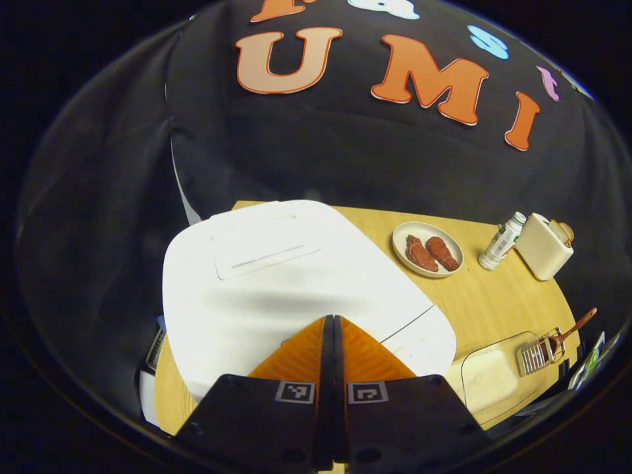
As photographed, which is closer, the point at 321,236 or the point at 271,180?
the point at 321,236

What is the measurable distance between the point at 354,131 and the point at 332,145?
0.279 ft

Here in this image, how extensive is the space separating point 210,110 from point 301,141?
0.366 metres

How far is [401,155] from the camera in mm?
590

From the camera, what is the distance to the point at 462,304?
36.1 centimetres

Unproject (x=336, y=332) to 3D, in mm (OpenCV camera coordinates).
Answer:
(13, 72, 125)

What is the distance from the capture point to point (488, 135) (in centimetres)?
45.1

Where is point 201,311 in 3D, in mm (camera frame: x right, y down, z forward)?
(-106, 76, 162)

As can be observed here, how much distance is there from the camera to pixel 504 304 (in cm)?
34.1

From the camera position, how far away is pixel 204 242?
0.229m

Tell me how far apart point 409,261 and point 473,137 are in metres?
0.539

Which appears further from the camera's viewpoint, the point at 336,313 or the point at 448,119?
the point at 448,119

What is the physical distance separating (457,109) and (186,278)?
31.06 inches

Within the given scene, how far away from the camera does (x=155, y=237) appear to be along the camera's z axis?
25.12 inches

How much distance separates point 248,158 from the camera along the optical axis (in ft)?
2.177

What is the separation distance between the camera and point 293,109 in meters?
0.521

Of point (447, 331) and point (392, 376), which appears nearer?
point (392, 376)

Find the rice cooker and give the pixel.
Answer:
(279, 276)
